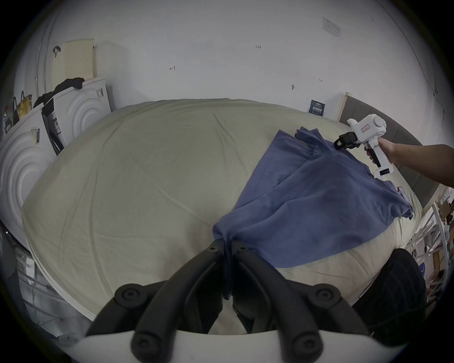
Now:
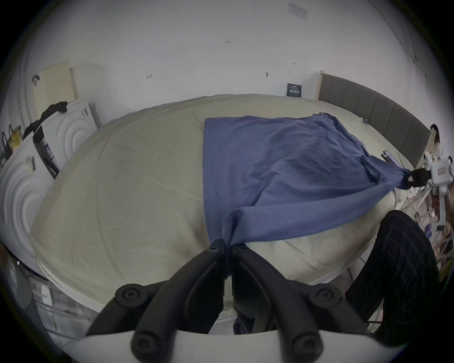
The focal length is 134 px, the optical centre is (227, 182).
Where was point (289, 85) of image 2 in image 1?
[312, 102]
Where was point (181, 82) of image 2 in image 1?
[204, 79]
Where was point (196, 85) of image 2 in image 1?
[219, 86]
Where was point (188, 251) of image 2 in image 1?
hidden
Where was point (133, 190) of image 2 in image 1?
[135, 194]
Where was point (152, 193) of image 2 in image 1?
[157, 205]
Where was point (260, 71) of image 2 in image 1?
[286, 82]
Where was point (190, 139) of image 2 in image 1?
[208, 145]
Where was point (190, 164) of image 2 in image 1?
[205, 176]
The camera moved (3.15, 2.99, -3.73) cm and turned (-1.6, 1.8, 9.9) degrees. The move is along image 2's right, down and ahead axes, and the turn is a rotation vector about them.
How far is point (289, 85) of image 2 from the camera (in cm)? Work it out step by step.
Match in image 1: (312, 102)
Lens distortion: too large to triangulate
Depth by eye ≈ 96.4 cm
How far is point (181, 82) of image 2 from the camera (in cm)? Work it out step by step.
Match in image 1: (204, 79)
Lens distortion: too large to triangulate
Depth by eye ≈ 83.0 cm
